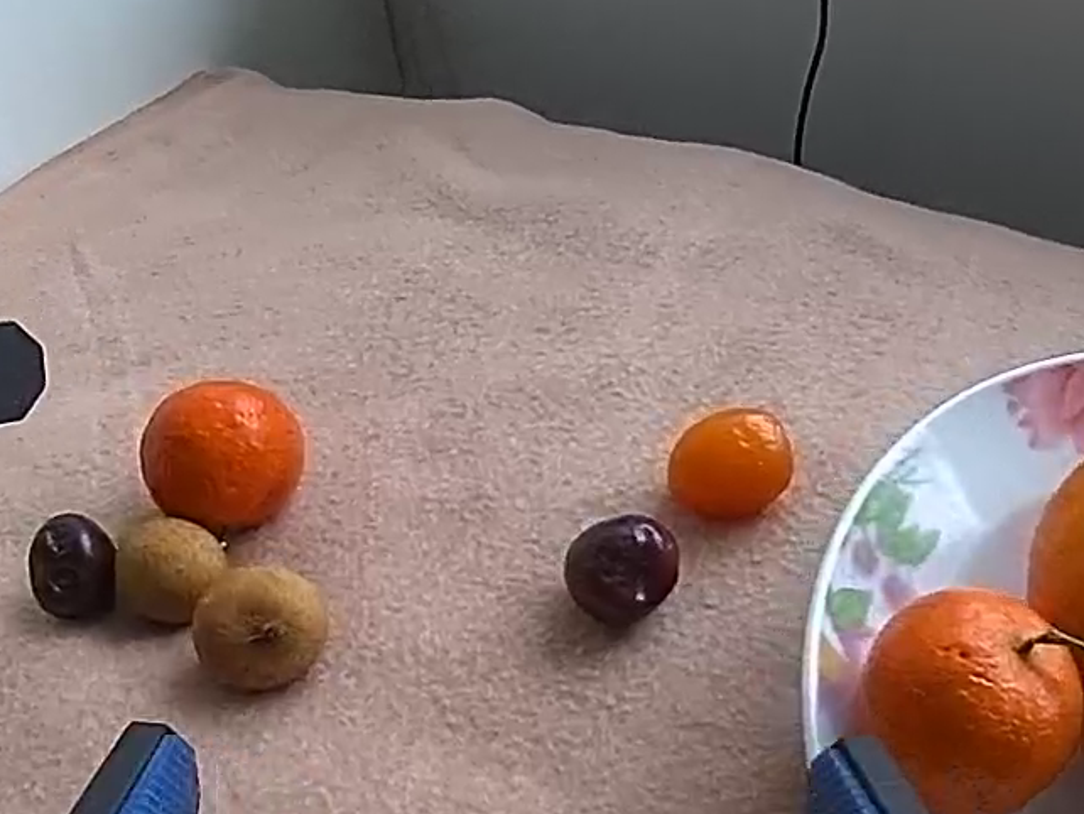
The real width of the brown fuzzy kiwi seen at (255, 618) is roughly 2.8 centimetres.
distance from the dark plum-like fruit seen at (68, 558) to the brown fuzzy kiwi seen at (255, 618) is roughly 5.8 centimetres
To fit around the dark purple fruit seen at (622, 564), the fingers should spread 2.4 centimetres.
